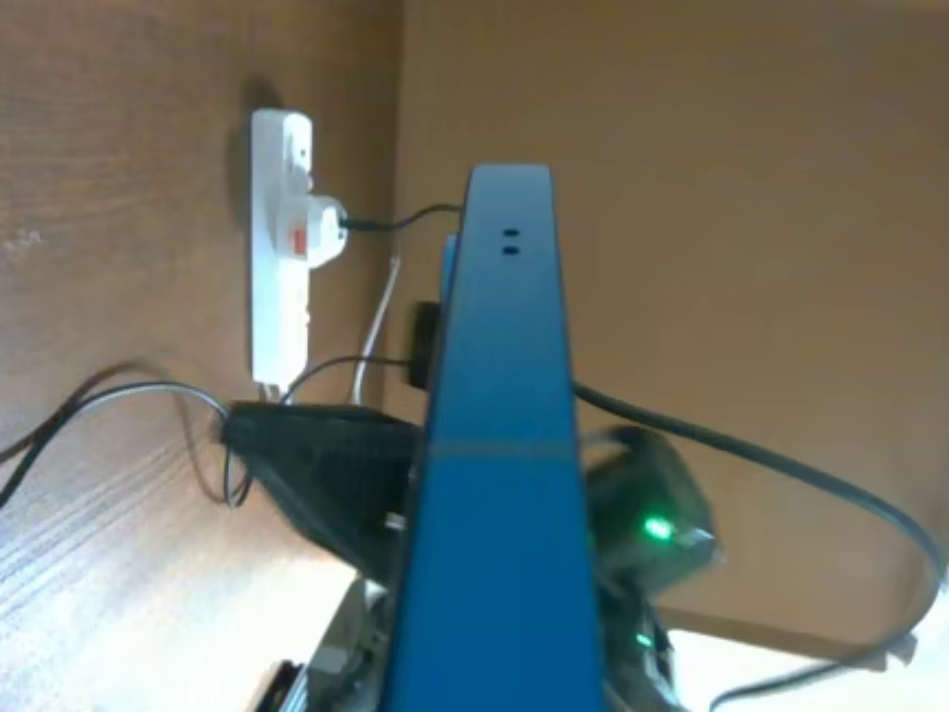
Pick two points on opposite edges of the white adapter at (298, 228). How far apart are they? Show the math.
Actual span ≈ 20.6 cm
Endpoints: (298, 113), (298, 374)
Span in pixels = 374 − 113 = 261 px
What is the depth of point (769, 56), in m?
0.806
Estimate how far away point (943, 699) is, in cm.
267.6
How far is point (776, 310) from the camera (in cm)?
88.3
